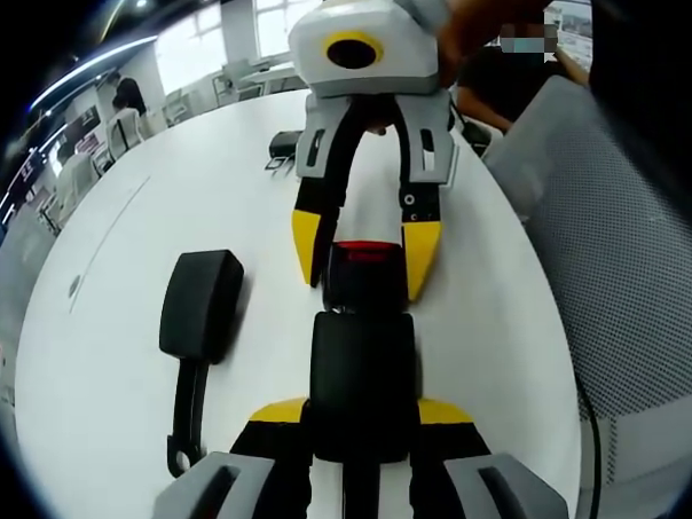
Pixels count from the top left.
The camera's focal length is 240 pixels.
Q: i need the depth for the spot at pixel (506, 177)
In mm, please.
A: The estimated depth of the spot at pixel (506, 177) from the camera is 235 millimeters.
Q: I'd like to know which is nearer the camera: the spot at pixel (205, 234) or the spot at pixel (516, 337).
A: Of the spot at pixel (205, 234) and the spot at pixel (516, 337), the camera is closer to the spot at pixel (516, 337).
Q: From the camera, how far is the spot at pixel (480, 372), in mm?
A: The distance from the camera to the spot at pixel (480, 372) is 117 millimeters.
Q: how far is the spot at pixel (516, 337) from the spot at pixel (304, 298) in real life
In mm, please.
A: The straight-line distance between the spot at pixel (304, 298) and the spot at pixel (516, 337) is 147 millimeters.
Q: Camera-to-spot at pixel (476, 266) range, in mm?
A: The spot at pixel (476, 266) has a depth from the camera of 165 millimeters.
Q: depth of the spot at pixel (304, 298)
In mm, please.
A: The range from the camera to the spot at pixel (304, 298) is 156 millimeters.
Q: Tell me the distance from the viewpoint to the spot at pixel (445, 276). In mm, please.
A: From the lens, the spot at pixel (445, 276) is about 161 millimeters away.
